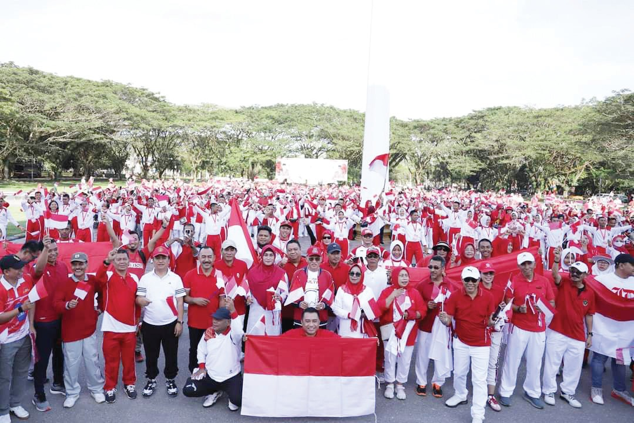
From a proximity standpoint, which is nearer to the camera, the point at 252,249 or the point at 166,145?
the point at 252,249

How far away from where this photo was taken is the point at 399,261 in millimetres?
6855

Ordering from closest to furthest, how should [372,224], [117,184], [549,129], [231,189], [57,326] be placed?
[57,326] → [372,224] → [231,189] → [549,129] → [117,184]

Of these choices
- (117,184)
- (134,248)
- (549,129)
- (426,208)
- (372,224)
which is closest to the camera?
(134,248)

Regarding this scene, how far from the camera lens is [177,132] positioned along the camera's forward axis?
4616 cm

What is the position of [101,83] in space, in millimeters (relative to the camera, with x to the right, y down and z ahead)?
(-22596, -13428, 45031)

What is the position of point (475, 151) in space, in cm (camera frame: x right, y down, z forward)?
(1783, -677, 4816)

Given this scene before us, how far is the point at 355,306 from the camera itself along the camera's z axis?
198 inches

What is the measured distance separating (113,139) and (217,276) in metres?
42.8

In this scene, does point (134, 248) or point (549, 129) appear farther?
point (549, 129)

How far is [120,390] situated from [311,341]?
95.0 inches

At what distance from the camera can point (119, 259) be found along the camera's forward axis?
4.74m

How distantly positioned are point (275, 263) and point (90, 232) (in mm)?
7415

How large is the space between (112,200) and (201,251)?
1060cm

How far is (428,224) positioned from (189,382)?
38.9 ft

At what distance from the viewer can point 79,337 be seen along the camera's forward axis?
470cm

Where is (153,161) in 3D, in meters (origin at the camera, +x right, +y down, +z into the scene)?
(-19.34, -5.88, 50.75)

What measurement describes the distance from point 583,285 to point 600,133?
2854 centimetres

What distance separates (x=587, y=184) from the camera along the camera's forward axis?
5025cm

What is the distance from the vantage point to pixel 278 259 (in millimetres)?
6250

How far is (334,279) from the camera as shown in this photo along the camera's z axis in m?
5.85

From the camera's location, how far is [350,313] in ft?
16.6

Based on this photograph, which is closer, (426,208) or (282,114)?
(426,208)
